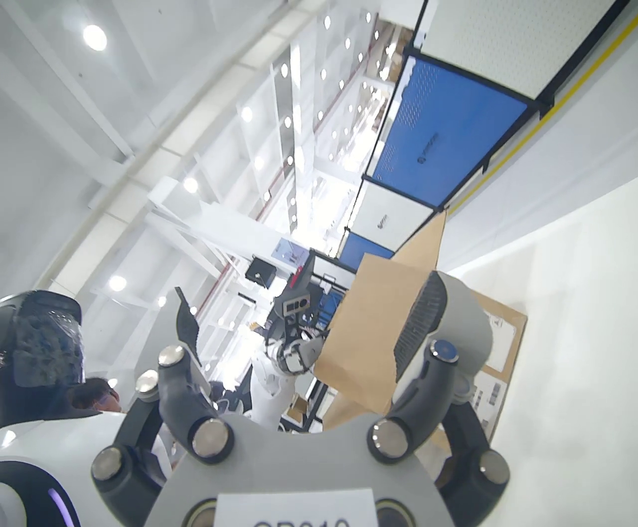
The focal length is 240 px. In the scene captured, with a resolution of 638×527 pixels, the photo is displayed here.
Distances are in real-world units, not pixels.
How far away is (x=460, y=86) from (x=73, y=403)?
2725 millimetres

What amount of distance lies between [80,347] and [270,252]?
3876 mm

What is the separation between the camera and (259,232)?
438.5 centimetres

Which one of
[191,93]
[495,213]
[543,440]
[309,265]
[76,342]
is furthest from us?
[191,93]

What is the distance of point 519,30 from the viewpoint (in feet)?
4.384

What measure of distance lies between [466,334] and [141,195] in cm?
426.6

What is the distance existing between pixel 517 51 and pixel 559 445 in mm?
2358

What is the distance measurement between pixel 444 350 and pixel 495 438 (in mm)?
401

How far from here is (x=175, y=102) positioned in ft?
11.814

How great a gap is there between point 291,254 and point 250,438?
14.208ft

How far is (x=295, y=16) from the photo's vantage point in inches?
164.60

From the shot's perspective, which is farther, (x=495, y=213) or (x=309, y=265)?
(x=495, y=213)

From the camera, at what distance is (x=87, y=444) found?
35.5cm

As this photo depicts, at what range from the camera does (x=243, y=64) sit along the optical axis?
153.81 inches

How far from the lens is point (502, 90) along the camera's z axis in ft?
5.593

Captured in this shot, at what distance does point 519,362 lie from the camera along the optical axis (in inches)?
13.47

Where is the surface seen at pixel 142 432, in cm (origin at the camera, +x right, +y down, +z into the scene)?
(-5.1, 4.9, 6.9)

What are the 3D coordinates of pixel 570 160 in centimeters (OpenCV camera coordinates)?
(146.5, -59.7, 122.9)

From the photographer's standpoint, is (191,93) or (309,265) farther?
(191,93)

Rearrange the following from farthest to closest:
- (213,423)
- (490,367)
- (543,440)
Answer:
(490,367) > (543,440) > (213,423)

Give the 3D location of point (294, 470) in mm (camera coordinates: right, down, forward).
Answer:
(-4, 47, 55)

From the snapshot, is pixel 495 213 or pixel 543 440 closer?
pixel 543 440

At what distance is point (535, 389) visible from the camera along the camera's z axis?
0.297 metres
